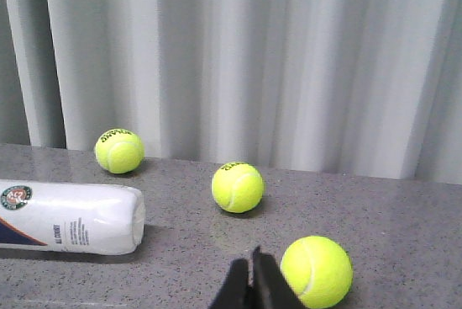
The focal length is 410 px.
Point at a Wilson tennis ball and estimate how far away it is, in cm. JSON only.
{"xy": [317, 268], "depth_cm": 36.8}
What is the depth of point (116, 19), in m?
0.64
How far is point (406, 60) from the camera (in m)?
0.62
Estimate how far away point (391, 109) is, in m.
0.65
